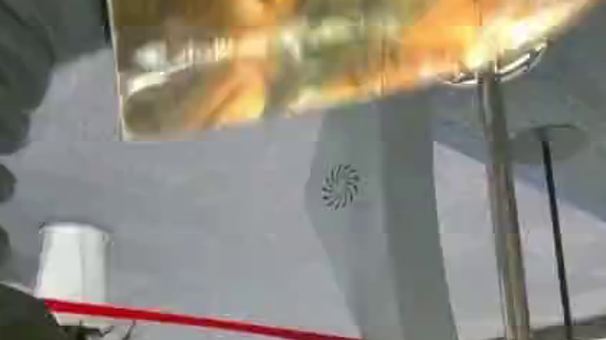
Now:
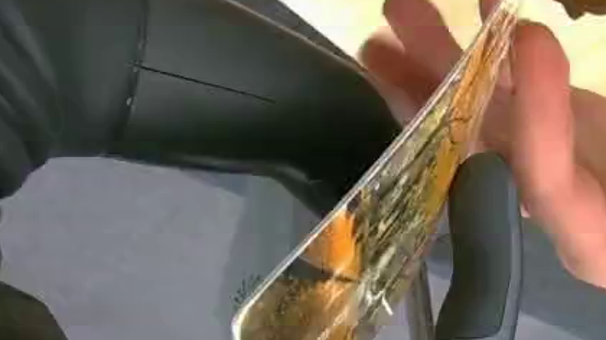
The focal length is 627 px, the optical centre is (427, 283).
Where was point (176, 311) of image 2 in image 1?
[252, 207]
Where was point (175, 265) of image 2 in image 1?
[252, 160]
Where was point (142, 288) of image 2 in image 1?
[220, 183]
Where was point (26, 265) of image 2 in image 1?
[111, 158]
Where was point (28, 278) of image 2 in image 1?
[113, 171]
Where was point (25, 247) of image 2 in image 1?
[110, 138]
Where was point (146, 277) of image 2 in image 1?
[224, 171]
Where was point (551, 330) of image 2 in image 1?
out of view
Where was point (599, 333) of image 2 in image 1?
out of view
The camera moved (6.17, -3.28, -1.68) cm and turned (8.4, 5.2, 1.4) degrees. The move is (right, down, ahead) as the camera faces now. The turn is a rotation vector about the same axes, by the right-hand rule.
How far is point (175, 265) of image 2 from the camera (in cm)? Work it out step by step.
In image 1: (252, 160)
Lens distortion: small
Without the rotation = (252, 160) rotated by (-8.4, -5.2, -1.4) degrees = (191, 256)
Shift in x = 191 - 175 = 16 px
Pixels from centre = 191 - 427 = -236 px
Depth = (focal length * move right - pixels from centre * move ahead) / shift = (627 * 6.17 - (-236) * (-1.68)) / 16 = (3868.59 - 396.48) / 16 = 3472.11 / 16 = 217.0 cm
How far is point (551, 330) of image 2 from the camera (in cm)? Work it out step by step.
In image 1: out of view, so can't triangulate
Depth: about 344.3 cm
